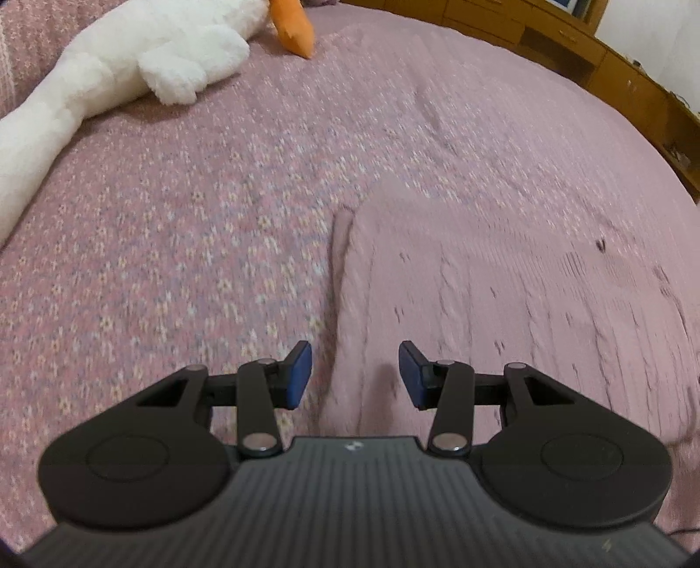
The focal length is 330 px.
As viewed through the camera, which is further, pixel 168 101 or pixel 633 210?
pixel 633 210

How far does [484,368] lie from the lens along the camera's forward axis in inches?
8.56

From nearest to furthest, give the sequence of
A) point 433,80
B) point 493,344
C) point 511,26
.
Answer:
point 493,344, point 433,80, point 511,26

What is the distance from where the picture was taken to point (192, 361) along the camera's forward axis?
188 millimetres

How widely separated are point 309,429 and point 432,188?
27.3 cm

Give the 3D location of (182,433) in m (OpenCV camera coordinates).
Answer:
(-0.038, 0.035, 0.058)

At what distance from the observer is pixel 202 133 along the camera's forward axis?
0.34 meters

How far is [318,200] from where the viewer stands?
0.973 ft

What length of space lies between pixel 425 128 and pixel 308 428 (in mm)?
409

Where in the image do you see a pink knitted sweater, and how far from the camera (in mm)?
[481,280], 268 mm

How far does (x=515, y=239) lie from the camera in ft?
1.01

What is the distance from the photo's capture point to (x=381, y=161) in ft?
1.15

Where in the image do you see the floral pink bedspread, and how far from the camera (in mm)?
[197,219], 258 mm

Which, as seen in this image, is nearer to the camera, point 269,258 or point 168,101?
point 269,258

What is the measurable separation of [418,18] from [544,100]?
1.51m

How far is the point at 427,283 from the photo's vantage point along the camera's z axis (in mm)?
254

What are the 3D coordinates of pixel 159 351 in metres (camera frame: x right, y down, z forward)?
(-0.132, 0.053, 0.185)

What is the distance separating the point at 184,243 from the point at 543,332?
0.32 metres

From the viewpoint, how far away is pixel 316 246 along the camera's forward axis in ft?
0.87

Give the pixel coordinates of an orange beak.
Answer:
(293, 32)
